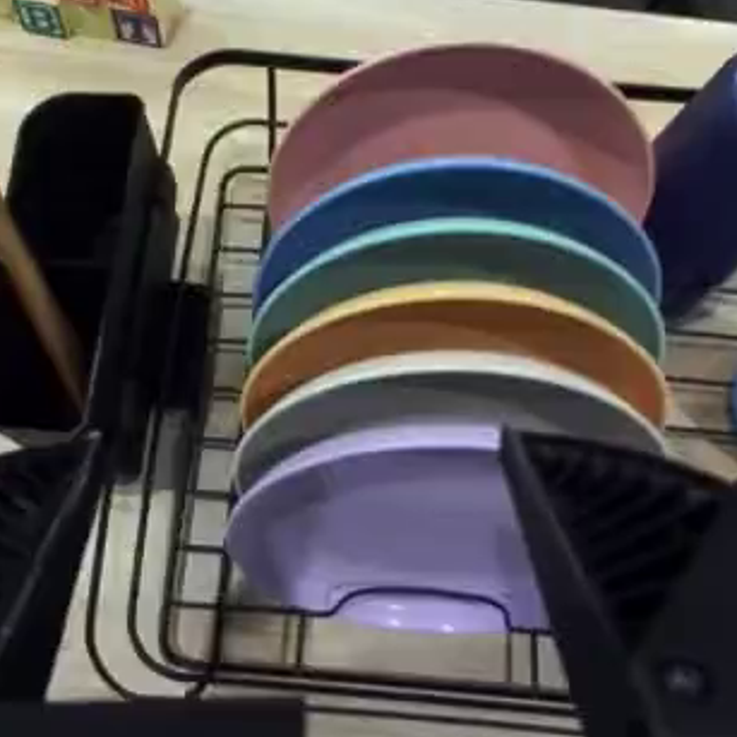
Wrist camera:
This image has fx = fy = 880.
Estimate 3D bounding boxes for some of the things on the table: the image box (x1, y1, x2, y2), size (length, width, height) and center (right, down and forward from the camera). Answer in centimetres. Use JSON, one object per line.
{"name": "wooden alphabet block", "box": [110, 10, 163, 48], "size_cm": [2.6, 0.8, 2.2], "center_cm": [-14.1, -20.6, 53.0]}
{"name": "wooden alphabet block", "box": [60, 0, 118, 41], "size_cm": [3.4, 1.2, 2.2], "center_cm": [-17.1, -21.1, 52.9]}

